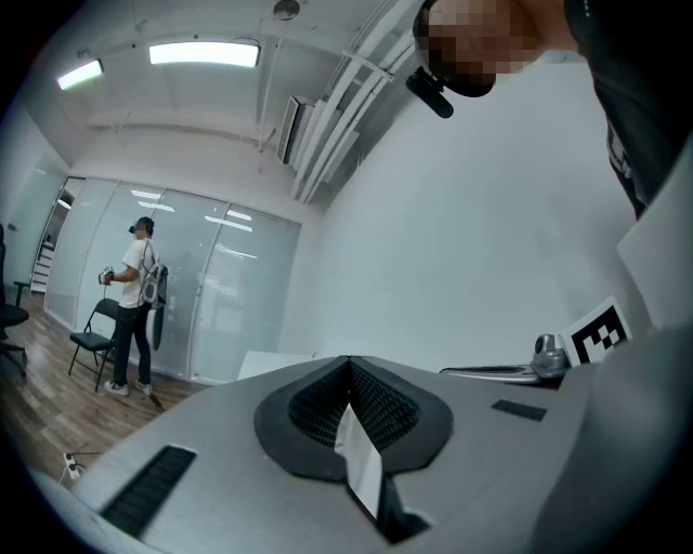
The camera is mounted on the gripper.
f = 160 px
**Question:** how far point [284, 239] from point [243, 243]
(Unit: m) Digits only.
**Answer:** 0.56

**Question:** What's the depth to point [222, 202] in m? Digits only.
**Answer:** 1.83

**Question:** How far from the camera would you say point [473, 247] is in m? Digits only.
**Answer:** 0.47

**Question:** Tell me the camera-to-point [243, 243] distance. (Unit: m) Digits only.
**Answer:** 1.92

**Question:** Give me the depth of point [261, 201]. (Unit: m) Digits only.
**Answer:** 2.09

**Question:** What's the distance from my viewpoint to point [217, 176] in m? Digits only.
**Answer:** 1.80

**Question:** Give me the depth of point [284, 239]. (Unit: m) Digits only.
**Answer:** 2.20

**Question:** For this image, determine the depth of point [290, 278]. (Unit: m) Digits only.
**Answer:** 2.14

